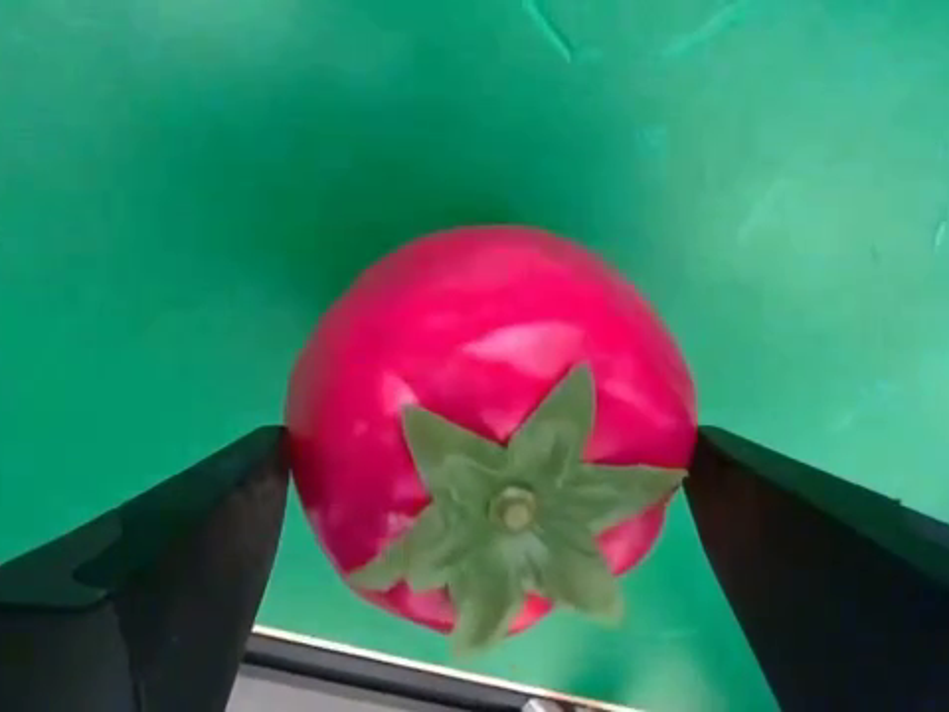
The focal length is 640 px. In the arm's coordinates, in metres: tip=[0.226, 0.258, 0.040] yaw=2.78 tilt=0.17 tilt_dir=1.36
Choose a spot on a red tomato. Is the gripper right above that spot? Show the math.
Red tomato: at (491, 398)
Going straight down, the gripper lands at: (505, 461)
Offset right in the image ≈ -0.004 m
Offset up in the image ≈ 0.019 m
Image right, in the arm's axes = (cos(yaw), sin(yaw)) = (cos(2.78), sin(2.78)) = (-0.935, 0.354)
Image up, in the arm's axes = (-sin(yaw), cos(yaw)) = (-0.354, -0.935)
Move = offset right * image right + offset up * image up = -0.004 * (-0.935, 0.354) + 0.019 * (-0.354, -0.935) = (-0.003, -0.019) m
Target = tip + move = (0.226, 0.258) + (-0.003, -0.019) = (0.223, 0.239) m
Distance to move = sqrt((-0.003)^2 + (-0.019)^2) = 0.019 m
Lined up (within 0.02 m)? 0.019 < 0.02, so yes
